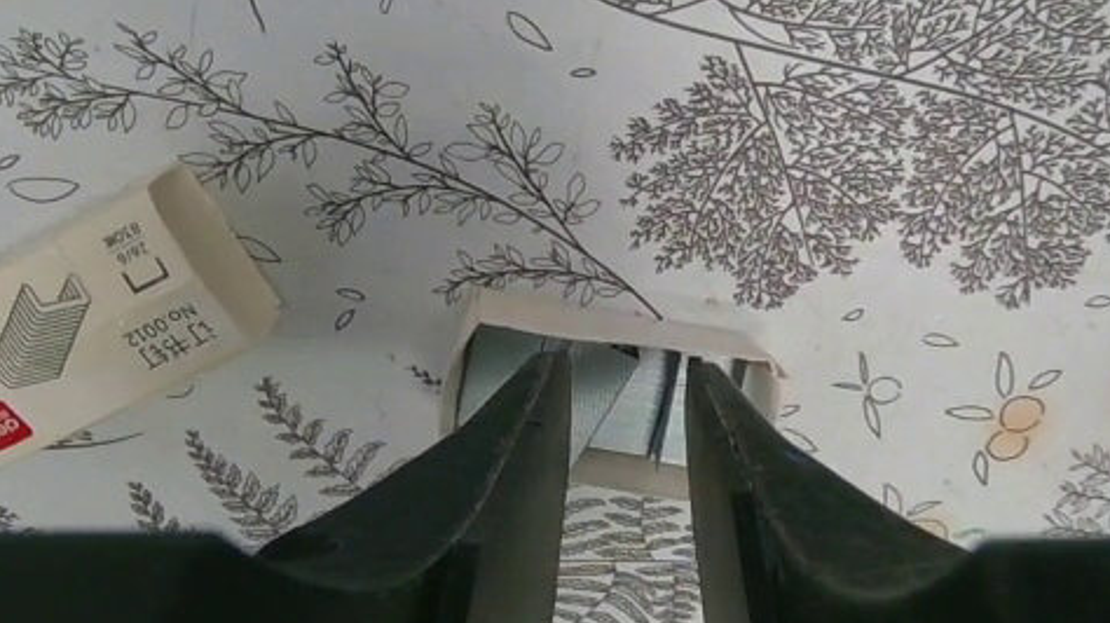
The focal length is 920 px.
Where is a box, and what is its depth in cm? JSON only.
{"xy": [141, 293], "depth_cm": 14.5}
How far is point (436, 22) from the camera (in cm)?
14.9
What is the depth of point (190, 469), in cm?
18.1
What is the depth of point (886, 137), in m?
0.16
